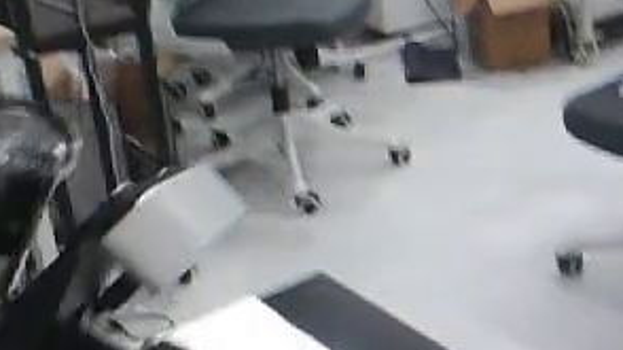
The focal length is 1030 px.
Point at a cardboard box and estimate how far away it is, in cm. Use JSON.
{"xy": [507, 13], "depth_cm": 320.9}
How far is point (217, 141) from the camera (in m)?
2.99
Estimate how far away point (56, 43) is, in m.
2.04
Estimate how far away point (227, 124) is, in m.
3.06
